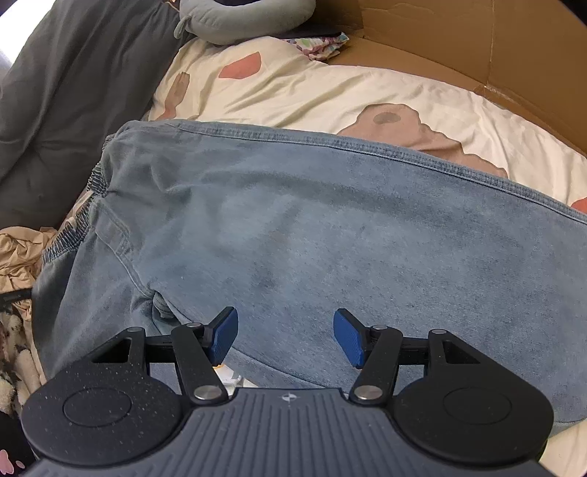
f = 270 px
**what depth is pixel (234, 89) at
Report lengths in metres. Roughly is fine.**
0.39

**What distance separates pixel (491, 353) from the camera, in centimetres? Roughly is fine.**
16

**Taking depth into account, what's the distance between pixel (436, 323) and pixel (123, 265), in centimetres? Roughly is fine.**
38

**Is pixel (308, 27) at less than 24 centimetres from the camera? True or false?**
False.

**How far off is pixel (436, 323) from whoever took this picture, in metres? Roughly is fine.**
0.19

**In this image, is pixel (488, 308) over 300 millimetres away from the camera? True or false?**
False.

